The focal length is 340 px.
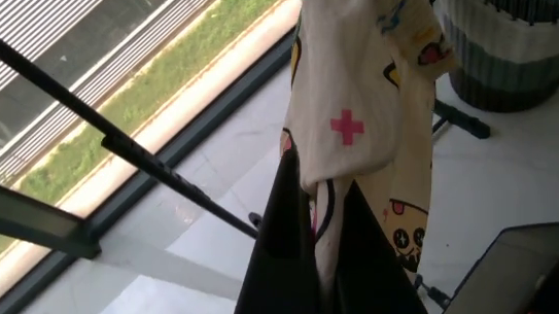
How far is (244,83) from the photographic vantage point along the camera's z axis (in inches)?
50.19

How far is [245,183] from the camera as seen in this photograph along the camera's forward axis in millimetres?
1120

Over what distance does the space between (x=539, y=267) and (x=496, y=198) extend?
0.30 m

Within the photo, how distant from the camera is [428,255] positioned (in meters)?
0.85

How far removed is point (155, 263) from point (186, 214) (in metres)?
0.18

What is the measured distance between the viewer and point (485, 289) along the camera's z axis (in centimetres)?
59.0

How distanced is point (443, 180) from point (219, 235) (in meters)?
0.67

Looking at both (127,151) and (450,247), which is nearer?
(127,151)

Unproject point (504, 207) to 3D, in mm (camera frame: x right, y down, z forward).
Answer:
(566, 127, 835)

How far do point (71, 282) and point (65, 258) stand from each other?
85 millimetres

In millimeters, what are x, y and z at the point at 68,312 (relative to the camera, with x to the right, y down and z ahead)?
(-693, 511, 1092)

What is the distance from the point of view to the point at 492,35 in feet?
2.41

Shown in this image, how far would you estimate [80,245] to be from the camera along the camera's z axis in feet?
3.66

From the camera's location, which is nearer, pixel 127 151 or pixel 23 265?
pixel 127 151

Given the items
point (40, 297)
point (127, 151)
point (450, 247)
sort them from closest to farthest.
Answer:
point (127, 151) < point (450, 247) < point (40, 297)

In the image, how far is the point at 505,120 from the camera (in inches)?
36.84

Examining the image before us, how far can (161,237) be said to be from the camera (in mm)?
1121

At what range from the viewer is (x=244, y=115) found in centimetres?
125.9

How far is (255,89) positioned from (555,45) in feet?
2.91

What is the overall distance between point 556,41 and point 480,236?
46.3cm

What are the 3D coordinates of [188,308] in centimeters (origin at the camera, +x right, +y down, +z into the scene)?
(-26.2, 43.8, 96.5)

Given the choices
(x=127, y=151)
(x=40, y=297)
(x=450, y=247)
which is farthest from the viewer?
(x=40, y=297)
